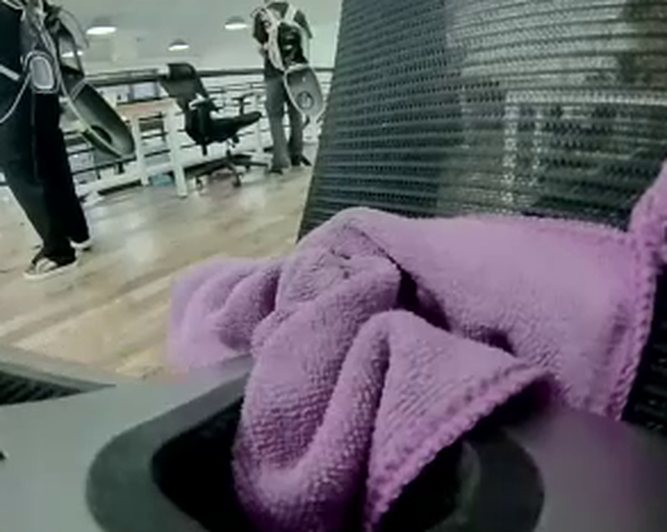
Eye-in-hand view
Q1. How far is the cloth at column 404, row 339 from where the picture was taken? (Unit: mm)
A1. Roughly 79 millimetres from the viewpoint.

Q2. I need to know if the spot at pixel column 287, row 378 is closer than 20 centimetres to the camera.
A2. Yep

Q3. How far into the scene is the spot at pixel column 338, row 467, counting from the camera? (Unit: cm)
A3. It's roughly 7.5 centimetres from the lens.

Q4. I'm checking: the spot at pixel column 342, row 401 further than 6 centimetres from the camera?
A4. Yep

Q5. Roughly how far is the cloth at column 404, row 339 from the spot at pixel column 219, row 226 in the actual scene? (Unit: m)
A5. It comes to 2.104 metres.

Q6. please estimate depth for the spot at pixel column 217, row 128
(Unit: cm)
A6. Looks like 266.5 centimetres.

